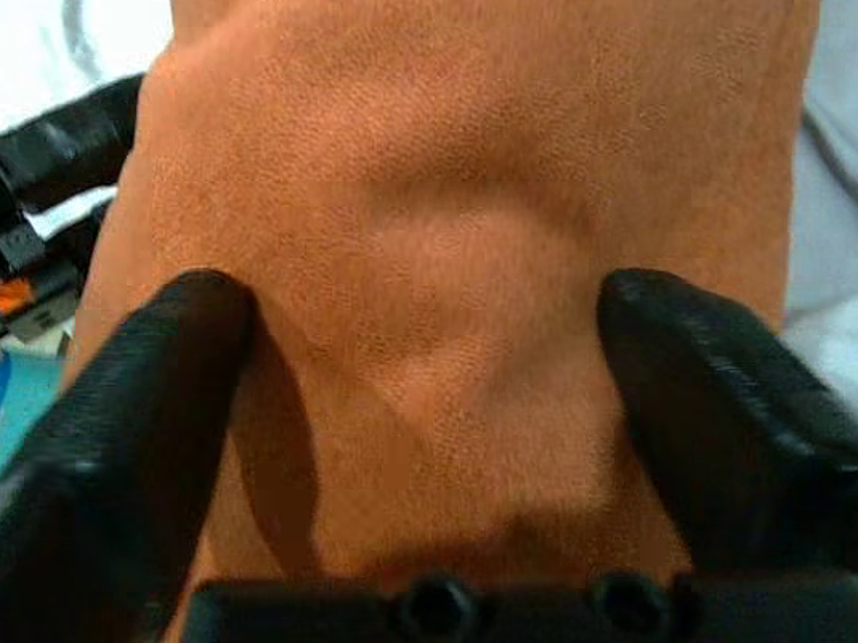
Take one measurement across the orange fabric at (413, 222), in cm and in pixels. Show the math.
Physical span ≈ 12.1 cm
Opposite edges: (112, 214), (787, 232)
Span in the image = sqrt((787 - 112)^2 + (232 - 214)^2) = 675 px
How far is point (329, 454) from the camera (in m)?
0.10
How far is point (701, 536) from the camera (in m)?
0.08
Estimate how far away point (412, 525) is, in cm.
9.3
